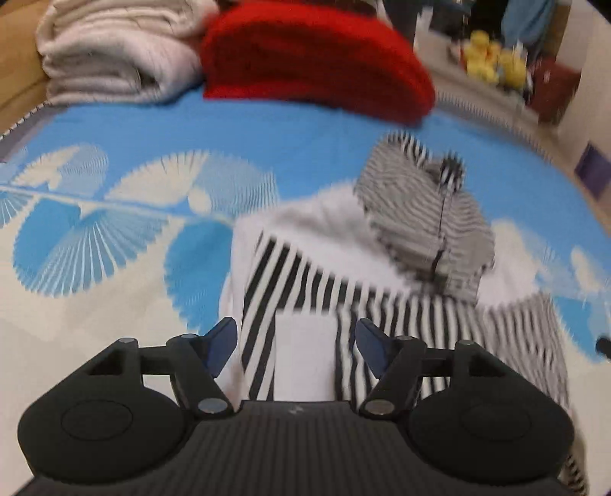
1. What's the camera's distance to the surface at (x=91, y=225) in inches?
Around 11.7 inches.
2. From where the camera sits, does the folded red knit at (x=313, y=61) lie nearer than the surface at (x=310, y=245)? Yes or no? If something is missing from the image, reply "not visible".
No.
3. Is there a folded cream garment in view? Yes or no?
Yes.
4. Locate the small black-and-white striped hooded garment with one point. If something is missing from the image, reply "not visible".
(x=344, y=282)
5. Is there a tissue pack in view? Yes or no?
No.
